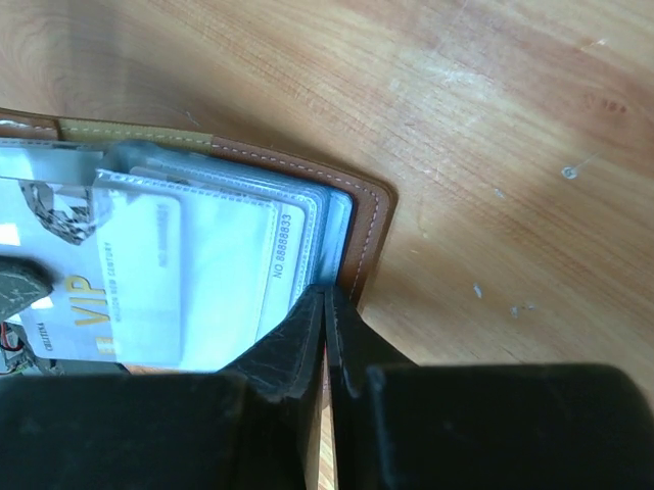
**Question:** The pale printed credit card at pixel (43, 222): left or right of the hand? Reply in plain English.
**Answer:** Looks like left.

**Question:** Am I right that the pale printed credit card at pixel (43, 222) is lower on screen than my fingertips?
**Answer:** No.

